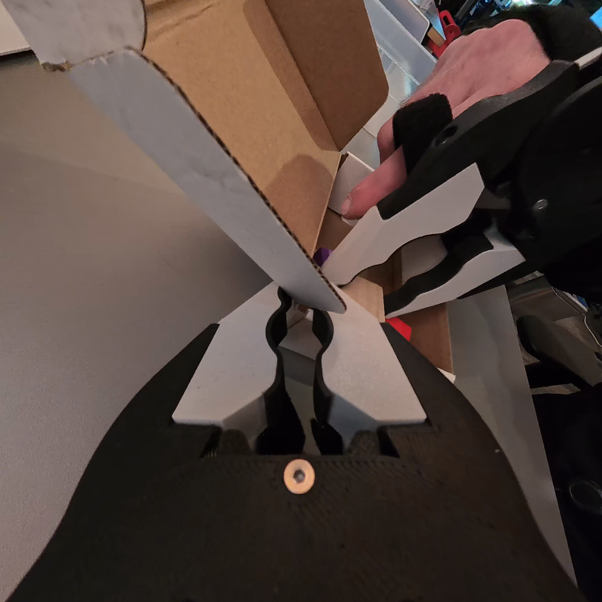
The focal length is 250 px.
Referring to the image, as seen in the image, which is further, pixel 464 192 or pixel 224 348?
pixel 464 192

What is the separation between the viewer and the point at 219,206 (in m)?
0.07

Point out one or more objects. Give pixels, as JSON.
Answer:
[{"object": "wooden cube", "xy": [365, 299]}, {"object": "purple cube", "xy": [322, 257]}, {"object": "clear plastic bin", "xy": [400, 49]}]

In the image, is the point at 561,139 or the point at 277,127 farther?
the point at 277,127

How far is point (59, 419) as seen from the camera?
105mm

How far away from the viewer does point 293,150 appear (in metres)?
0.15

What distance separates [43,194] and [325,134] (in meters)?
0.18

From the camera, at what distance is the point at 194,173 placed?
63 millimetres

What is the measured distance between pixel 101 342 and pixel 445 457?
145 millimetres

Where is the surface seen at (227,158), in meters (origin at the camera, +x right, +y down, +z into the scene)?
(-0.016, -0.032, 0.056)

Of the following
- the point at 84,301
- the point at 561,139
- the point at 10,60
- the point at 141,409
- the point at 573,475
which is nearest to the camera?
the point at 141,409

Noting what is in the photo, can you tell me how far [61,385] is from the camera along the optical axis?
11.0 centimetres

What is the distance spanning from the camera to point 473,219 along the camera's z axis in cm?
14.9

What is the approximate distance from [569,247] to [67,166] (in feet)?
0.91

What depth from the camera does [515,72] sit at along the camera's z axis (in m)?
0.11

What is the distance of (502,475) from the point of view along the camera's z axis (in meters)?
0.05

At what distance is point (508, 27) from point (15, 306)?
252mm

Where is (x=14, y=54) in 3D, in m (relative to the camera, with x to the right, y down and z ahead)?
(-0.180, -0.155, 0.159)
